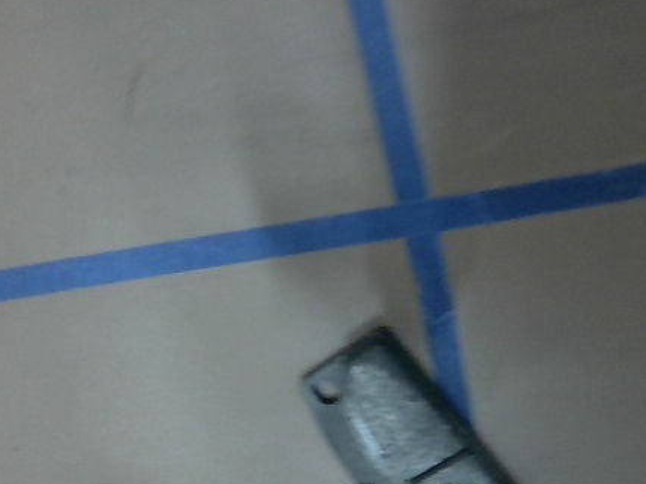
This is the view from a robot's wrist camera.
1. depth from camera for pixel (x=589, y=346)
Judging by eye, pixel (x=589, y=346) is 20.7 cm from the camera.
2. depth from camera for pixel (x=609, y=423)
Judging by eye, pixel (x=609, y=423) is 21.3 cm from the camera.
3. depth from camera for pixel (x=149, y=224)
Judging by eye, pixel (x=149, y=224) is 21.0 cm from the camera.
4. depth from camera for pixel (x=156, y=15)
Judging by eye, pixel (x=156, y=15) is 19.5 cm from the camera.
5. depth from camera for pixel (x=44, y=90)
Judging by eye, pixel (x=44, y=90) is 20.3 cm from the camera.
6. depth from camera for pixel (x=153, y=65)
Judging by eye, pixel (x=153, y=65) is 19.8 cm from the camera.
